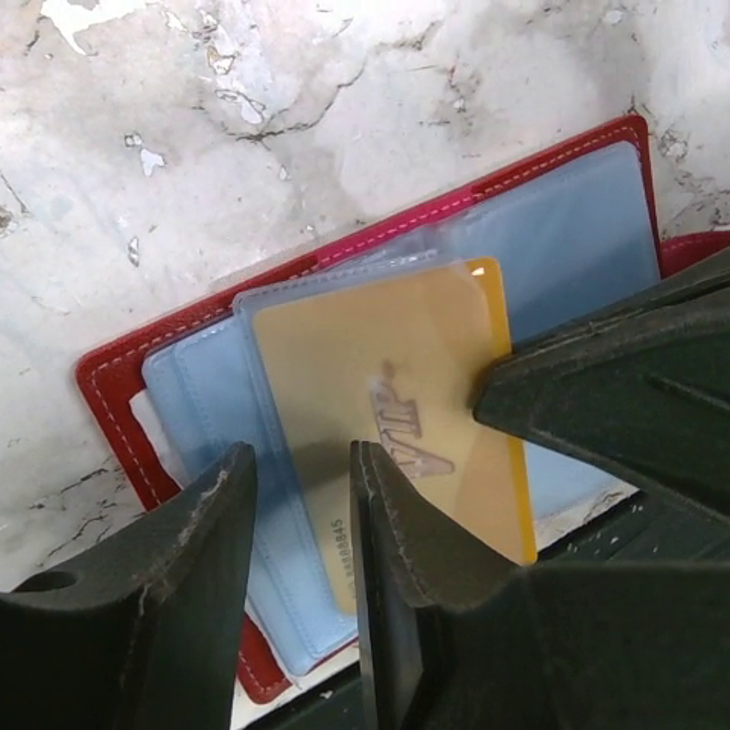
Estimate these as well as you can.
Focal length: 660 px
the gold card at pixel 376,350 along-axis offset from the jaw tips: 1.7 cm.
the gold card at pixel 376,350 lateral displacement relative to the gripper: Right 1.6 cm.
